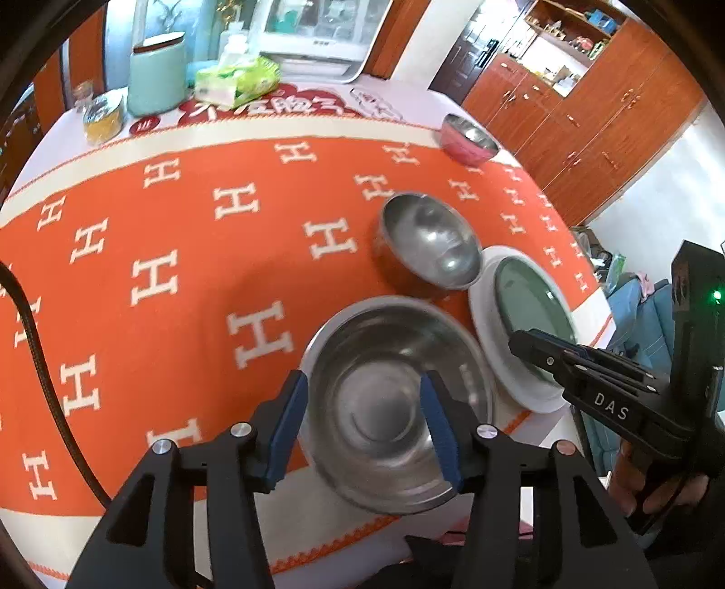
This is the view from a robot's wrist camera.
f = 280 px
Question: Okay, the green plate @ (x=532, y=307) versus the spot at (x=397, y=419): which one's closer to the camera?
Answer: the spot at (x=397, y=419)

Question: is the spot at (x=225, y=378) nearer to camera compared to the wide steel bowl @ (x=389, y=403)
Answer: yes

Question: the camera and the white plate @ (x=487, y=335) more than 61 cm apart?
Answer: no

